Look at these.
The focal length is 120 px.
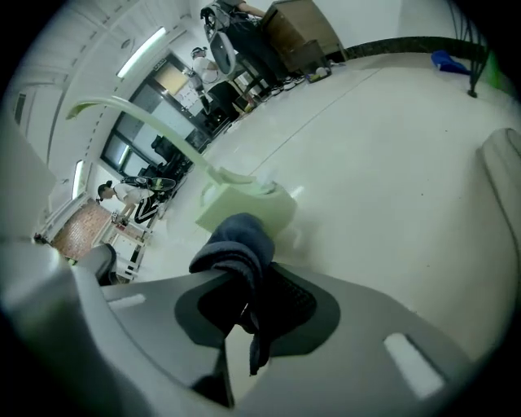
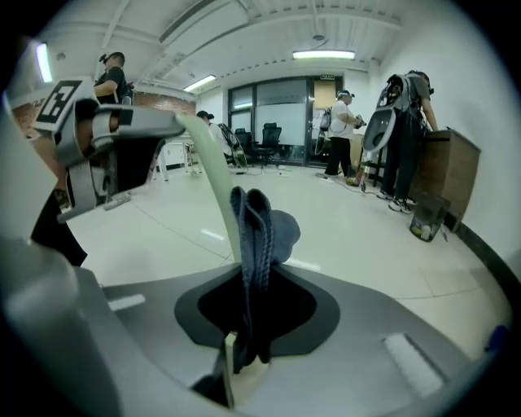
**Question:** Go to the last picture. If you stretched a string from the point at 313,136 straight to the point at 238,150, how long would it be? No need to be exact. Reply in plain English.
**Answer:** roughly 2206 mm

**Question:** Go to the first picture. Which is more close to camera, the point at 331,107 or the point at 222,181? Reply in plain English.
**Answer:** The point at 222,181, by the look of it.

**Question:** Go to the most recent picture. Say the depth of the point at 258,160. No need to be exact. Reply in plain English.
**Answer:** Around 3349 mm.

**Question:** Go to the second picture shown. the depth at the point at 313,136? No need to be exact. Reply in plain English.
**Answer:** Somewhere near 2828 mm.

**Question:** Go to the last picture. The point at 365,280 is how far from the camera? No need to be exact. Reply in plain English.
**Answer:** It's 290 mm away.

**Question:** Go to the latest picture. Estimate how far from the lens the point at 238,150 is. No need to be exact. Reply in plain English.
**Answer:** Looks like 1808 mm.

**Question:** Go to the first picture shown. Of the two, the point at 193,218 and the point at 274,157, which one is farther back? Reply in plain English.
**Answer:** The point at 193,218 is further.

